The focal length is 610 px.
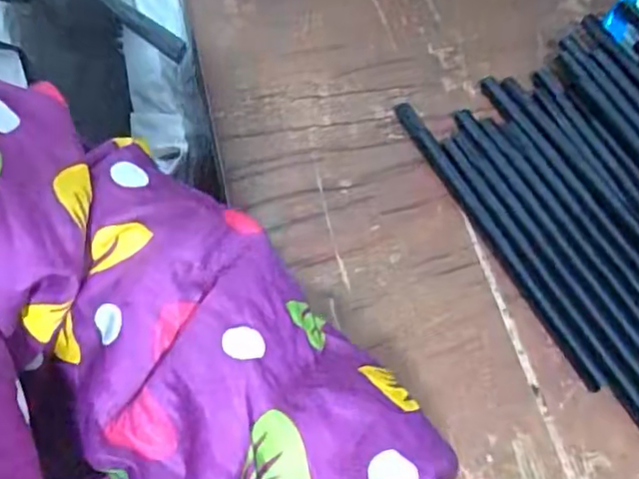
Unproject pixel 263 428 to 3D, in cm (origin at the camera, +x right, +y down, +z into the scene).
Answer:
(-1.9, 6.4, 20.5)

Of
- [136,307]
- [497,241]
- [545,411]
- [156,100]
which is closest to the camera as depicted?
[136,307]

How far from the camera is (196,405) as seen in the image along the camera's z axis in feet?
0.708

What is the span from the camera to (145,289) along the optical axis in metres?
0.247

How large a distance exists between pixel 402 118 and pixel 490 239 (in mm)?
112

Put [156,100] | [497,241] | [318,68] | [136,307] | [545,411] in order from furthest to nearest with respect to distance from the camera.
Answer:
[156,100] > [318,68] > [497,241] > [545,411] > [136,307]

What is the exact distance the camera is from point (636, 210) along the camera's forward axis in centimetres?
42.2

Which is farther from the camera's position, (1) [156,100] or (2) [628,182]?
(1) [156,100]

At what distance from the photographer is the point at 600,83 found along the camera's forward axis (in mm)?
485

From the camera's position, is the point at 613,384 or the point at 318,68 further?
the point at 318,68

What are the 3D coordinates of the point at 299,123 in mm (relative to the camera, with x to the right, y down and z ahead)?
(-15, -84, 442)

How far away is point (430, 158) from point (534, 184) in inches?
3.03

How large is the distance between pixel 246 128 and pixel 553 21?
11.37 inches

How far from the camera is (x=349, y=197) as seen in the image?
0.416m

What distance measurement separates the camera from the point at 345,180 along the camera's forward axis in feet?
1.387

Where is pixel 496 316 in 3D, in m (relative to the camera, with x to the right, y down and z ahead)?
(0.110, 0.048, 0.380)

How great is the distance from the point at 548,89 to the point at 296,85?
196 millimetres

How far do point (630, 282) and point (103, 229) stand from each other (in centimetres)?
32.9

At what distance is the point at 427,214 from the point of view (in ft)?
1.359

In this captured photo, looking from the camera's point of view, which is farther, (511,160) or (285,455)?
(511,160)

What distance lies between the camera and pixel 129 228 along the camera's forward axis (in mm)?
257

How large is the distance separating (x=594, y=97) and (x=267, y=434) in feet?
1.290

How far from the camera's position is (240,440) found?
0.207 m
